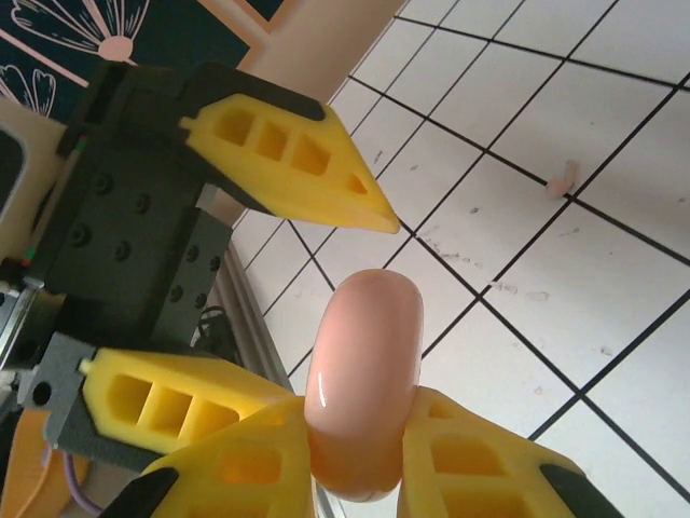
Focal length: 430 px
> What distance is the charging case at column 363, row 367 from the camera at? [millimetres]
The depth is 75 millimetres.
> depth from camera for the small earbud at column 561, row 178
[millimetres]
Somewhere near 322 millimetres.
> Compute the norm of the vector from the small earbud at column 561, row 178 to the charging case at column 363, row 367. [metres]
About 0.307 metres, straight-line.
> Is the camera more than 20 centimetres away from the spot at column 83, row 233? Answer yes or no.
No.
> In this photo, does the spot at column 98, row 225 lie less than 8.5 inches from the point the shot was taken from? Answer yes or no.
Yes.
